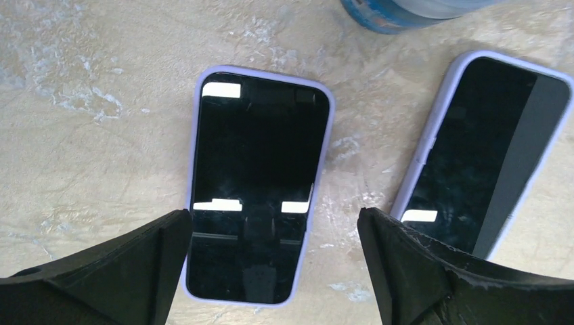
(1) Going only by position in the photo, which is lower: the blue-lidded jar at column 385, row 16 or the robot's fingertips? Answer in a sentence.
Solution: The robot's fingertips are lower in the photo.
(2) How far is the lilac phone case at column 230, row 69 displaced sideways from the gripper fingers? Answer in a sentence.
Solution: Seen from the wrist camera, the lilac phone case at column 230, row 69 is offset from the fingertips by 2.4cm left.
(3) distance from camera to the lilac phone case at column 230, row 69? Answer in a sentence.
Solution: The lilac phone case at column 230, row 69 lies at roughly 15.0cm from the camera.
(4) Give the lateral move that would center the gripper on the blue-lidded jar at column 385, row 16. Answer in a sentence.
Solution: Centering the tool tip on the blue-lidded jar at column 385, row 16 calls for a sideways translation of 4.9cm right.
